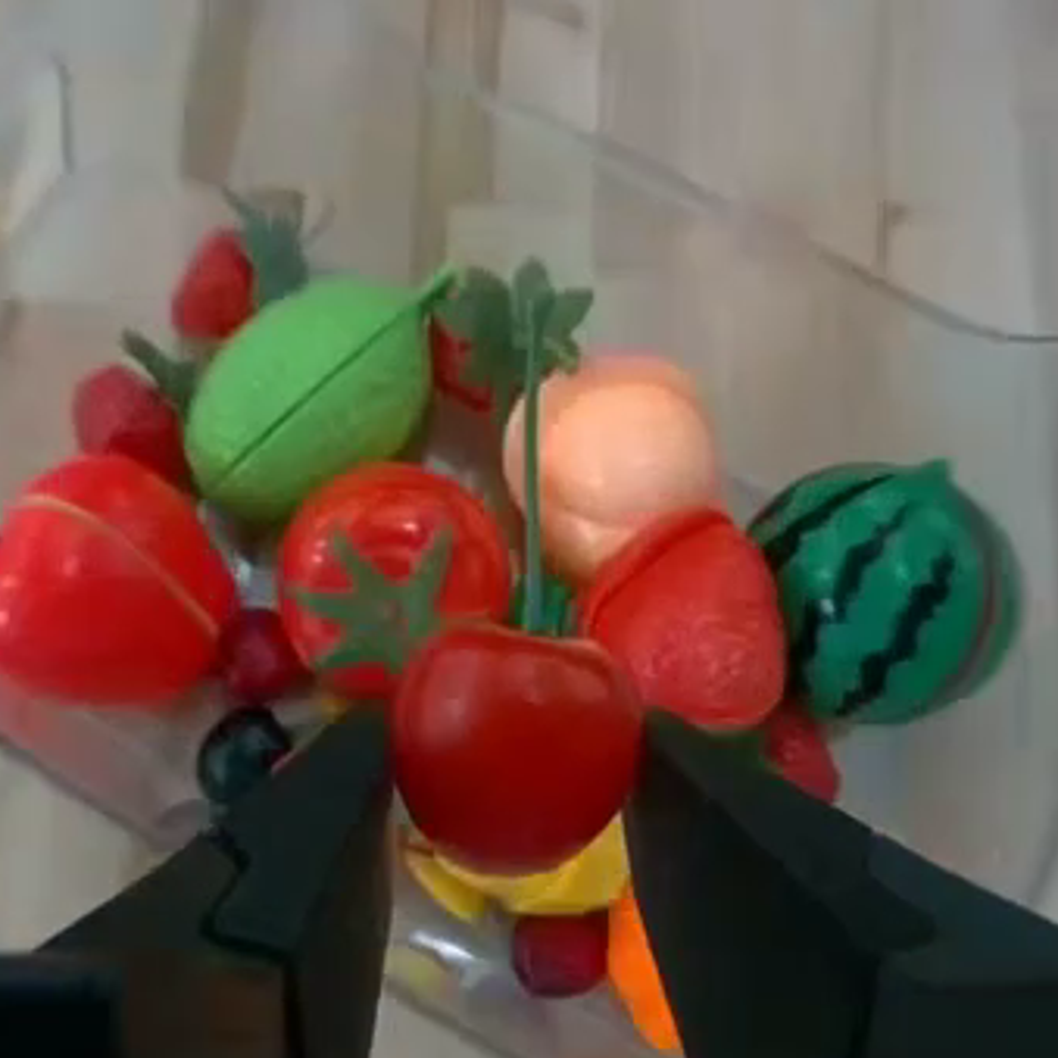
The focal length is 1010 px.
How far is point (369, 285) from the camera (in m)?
0.250
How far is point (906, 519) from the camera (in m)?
0.217
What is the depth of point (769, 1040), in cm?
7.1
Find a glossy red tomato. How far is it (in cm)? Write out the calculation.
Pixel: (516, 744)
Opposite edges: (390, 728), (632, 773)
Span in pixels = √((632 − 390)² + (773 − 728)²) = 246 px
True span ≈ 2.3 cm
Distance = focal length × true span ÷ span in pixels = 1010 × 2.3 ÷ 246 = 9.4 cm
